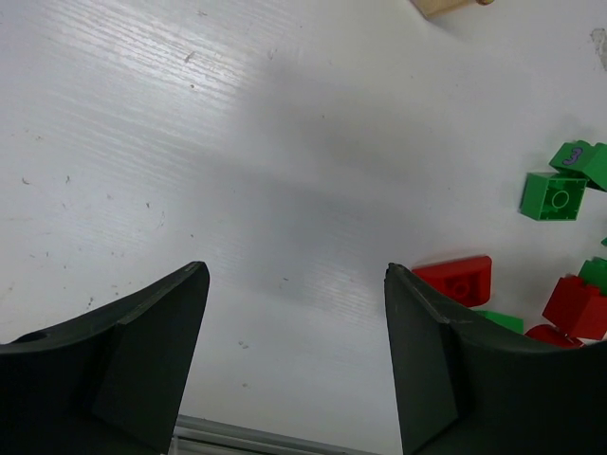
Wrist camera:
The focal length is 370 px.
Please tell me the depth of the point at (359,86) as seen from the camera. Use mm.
243 millimeters

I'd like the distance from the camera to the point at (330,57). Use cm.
23.5 centimeters

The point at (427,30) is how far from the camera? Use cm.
23.7 centimeters

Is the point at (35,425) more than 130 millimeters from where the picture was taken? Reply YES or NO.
NO

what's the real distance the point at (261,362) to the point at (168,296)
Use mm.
217 millimeters

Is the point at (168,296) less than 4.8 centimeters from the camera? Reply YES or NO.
NO

